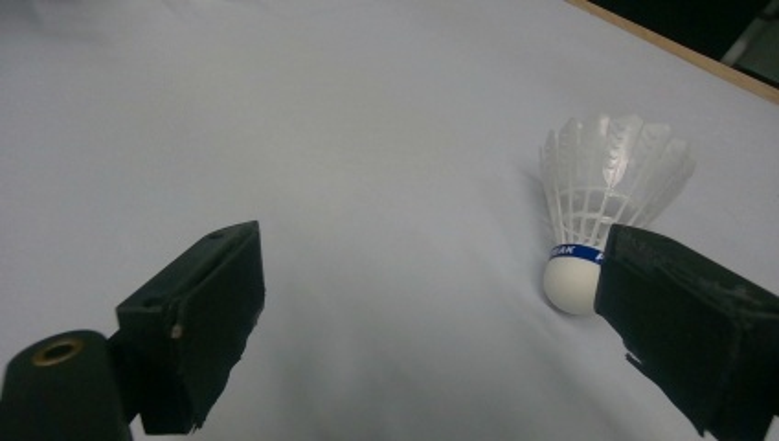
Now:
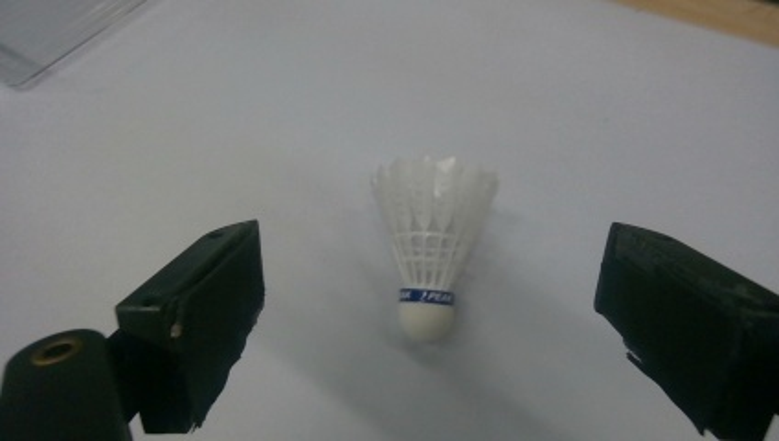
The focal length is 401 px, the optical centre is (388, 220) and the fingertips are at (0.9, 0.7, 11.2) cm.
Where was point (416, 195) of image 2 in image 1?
[583, 151]
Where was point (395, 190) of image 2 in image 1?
[563, 149]
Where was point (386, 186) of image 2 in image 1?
[555, 147]
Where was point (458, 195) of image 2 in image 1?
[634, 153]
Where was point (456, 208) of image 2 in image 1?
[630, 165]
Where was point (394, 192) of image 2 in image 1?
[561, 151]
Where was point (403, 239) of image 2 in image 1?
[566, 196]
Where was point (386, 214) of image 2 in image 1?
[551, 172]
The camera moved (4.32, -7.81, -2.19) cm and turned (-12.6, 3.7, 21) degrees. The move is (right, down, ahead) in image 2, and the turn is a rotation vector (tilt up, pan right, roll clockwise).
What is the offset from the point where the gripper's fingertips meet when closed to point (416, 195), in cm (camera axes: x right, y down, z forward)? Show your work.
Match in image 1: (583, 151)
Lens distortion: small
Without the rotation = (583, 151) rotated by (12.6, -3.7, -21) degrees = (511, -6)
Shift in y = -6 - 195 = -201 px
Pixels from centre = -6 - 220 = -226 px
Depth = (focal length * move down - pixels from centre * move ahead) / shift = (401 * (-7.81) - (-226) * (-2.19)) / (-201) = (-3131.81 - 494.94) / (-201) = -3626.75 / (-201) = 18.0 cm
Right of the camera = (x - centre x) * depth / focal length = (416 - 388) * 18.0 / 401 = 1.3 cm
Down from the camera = (y - centre y) * depth / focal length = (195 - 220) * 18.0 / 401 = -1.1 cm
From the fingertips = (right, down, depth) - fingertips = (1.3, -1.1, 18.0) - (0.9, 0.7, 11.2) = (0.4, -1.8, 6.8) cm
Between the fingers? no
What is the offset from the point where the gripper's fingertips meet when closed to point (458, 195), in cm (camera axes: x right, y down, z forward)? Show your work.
Match in image 1: (634, 153)
Lens distortion: small
Without the rotation = (634, 153) rotated by (12.6, -3.7, -21) degrees = (561, -23)
Shift in y = -23 - 195 = -218 px
Pixels from centre = -23 - 220 = -243 px
Depth = (focal length * move down - pixels from centre * move ahead) / shift = (401 * (-7.81) - (-243) * (-2.19)) / (-218) = (-3131.81 - 532.17) / (-218) = -3663.98 / (-218) = 16.8 cm
Right of the camera = (x - centre x) * depth / focal length = (458 - 388) * 16.8 / 401 = 2.9 cm
Down from the camera = (y - centre y) * depth / focal length = (195 - 220) * 16.8 / 401 = -1.0 cm
From the fingertips = (right, down, depth) - fingertips = (2.9, -1.0, 16.8) - (0.9, 0.7, 11.2) = (2.0, -1.7, 5.6) cm
Between the fingers? no
